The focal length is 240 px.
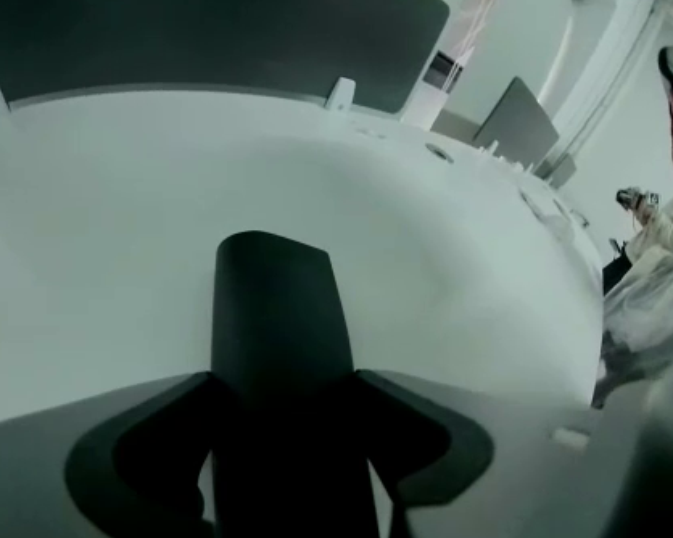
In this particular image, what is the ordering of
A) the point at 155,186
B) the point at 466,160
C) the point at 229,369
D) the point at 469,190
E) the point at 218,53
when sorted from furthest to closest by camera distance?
1. the point at 466,160
2. the point at 469,190
3. the point at 218,53
4. the point at 155,186
5. the point at 229,369

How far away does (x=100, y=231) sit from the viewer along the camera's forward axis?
0.370 ft

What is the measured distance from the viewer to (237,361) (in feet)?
0.32

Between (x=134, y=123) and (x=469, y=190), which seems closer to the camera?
(x=134, y=123)

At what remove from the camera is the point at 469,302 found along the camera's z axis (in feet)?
0.74

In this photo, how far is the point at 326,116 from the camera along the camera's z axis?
345 mm

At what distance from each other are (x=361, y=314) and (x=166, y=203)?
0.529ft

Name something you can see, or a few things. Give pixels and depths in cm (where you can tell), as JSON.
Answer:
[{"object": "white table", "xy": [97, 223], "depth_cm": 11.4}, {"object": "glasses case", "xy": [279, 308]}]

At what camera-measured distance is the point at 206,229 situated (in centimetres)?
15.0

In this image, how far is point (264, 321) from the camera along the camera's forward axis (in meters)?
0.10

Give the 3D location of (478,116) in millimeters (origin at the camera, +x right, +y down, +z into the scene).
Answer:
(532, -534, 751)

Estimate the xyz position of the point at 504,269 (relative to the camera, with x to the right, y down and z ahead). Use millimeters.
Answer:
(220, 2, 297)

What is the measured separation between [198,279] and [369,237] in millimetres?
143

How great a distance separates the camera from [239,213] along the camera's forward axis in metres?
0.17

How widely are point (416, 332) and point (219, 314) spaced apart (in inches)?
5.39

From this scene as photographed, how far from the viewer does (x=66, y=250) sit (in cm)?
9.6

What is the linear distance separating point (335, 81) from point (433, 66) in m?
0.61

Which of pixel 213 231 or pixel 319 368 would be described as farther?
pixel 213 231
